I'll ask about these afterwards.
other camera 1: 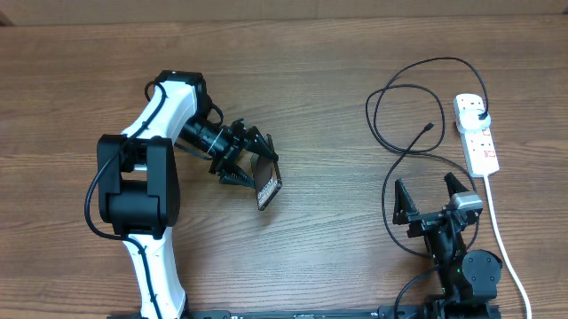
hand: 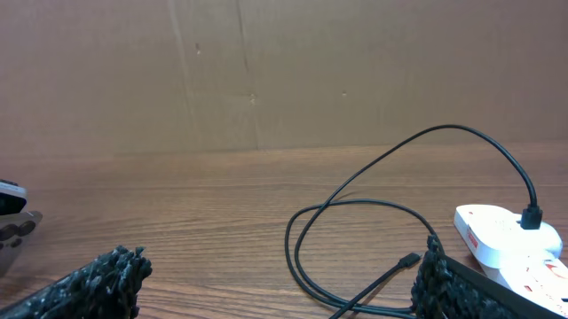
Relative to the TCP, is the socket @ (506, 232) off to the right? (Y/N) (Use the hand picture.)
Y
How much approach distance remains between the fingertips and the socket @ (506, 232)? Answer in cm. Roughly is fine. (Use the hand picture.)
In the gripper's forward direction, the gap from the tips to the socket @ (506, 232) measures 15 centimeters.
